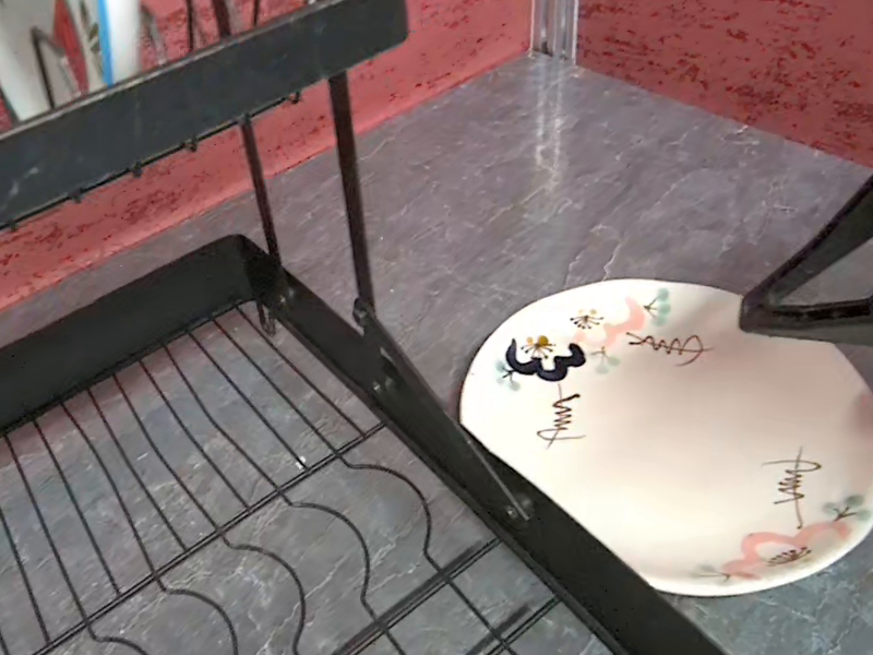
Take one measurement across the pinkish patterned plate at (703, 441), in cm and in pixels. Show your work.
Real span: about 19.6 cm
Edge pixels: (542, 299), (846, 552)
Apparent span = sqrt((846 - 542)^2 + (552 - 299)^2) = 396 px
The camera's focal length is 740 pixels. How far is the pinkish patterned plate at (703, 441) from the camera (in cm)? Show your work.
Distance from the camera = focal length * real span / apparent span = 740 * 19.6 / 396 = 36.6 cm
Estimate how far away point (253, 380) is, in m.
0.459
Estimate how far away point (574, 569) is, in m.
0.297
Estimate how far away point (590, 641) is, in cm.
31.9
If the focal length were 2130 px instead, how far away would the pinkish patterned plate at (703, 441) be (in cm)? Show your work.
Distance from the camera = focal length * real span / apparent span = 2130 * 19.6 / 396 = 105.4 cm
